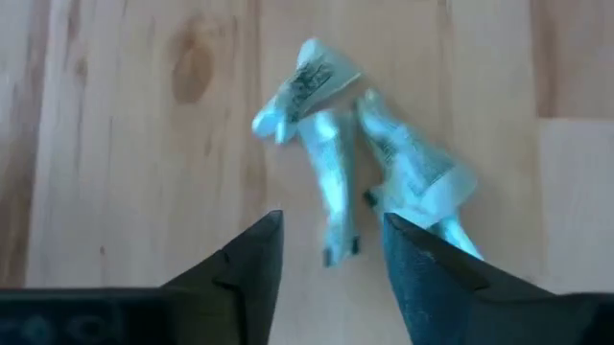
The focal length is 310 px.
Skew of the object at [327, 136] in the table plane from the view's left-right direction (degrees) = 87
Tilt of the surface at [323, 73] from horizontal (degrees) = 18
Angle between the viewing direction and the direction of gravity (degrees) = 7
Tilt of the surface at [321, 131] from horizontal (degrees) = 12
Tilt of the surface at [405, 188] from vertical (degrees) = 55
